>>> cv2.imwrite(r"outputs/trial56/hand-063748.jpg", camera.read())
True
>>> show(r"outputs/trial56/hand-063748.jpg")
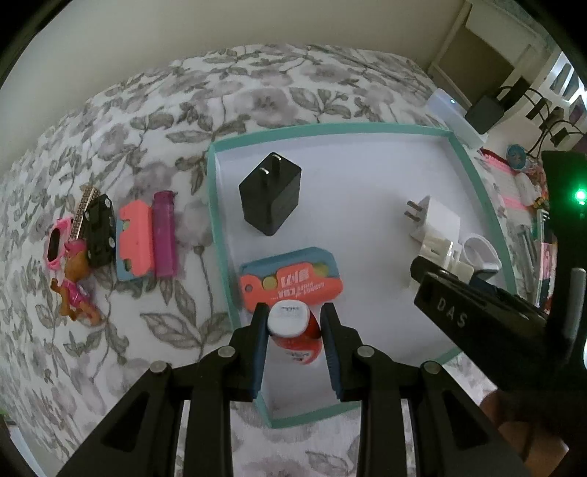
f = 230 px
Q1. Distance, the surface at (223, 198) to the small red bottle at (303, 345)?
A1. 142 millimetres

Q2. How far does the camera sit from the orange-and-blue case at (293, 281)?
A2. 153 millimetres

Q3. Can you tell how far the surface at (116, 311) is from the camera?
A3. 159 millimetres

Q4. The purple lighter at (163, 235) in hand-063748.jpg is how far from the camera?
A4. 172 millimetres

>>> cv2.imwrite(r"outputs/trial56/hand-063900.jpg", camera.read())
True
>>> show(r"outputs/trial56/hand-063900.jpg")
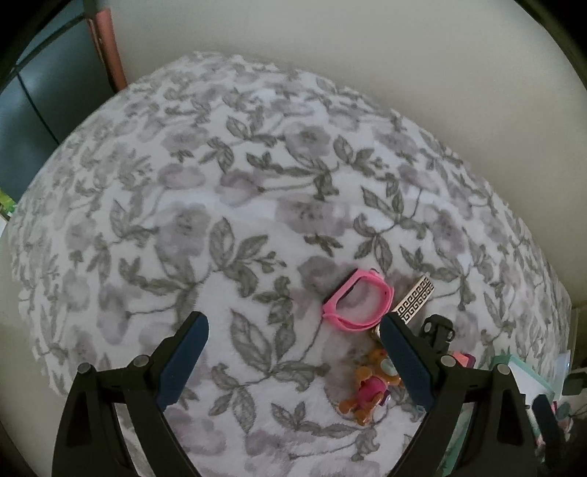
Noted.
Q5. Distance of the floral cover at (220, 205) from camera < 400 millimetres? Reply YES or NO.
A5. YES

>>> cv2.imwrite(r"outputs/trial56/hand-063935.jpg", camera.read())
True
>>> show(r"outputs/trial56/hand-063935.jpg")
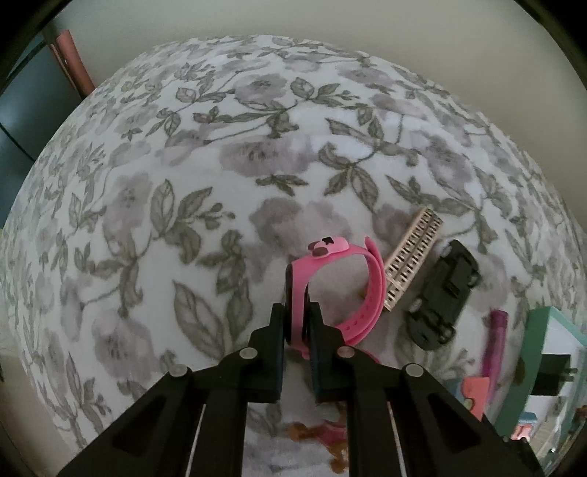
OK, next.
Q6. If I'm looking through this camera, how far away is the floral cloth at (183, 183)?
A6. 162 millimetres

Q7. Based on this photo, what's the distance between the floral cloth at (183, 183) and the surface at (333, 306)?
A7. 147 millimetres

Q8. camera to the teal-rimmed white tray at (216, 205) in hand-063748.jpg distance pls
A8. 166 millimetres

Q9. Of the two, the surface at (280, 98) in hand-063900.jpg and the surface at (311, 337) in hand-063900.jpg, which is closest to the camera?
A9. the surface at (311, 337) in hand-063900.jpg

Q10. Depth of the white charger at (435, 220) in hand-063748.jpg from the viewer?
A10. 170 millimetres

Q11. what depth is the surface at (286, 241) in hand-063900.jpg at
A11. 213 millimetres

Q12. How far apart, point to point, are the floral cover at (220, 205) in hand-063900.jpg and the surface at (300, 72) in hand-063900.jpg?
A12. 351 millimetres

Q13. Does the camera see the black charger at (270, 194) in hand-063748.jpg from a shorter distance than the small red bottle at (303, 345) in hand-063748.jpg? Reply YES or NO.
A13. NO

